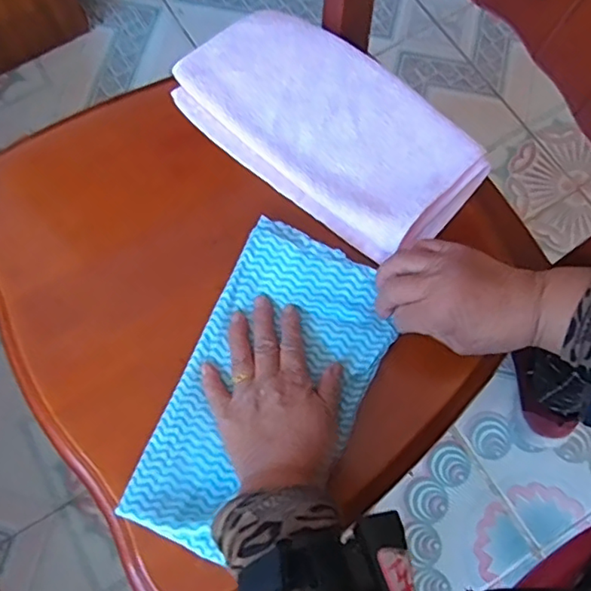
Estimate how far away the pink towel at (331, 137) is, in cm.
51.9
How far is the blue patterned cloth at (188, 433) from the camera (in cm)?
44.2
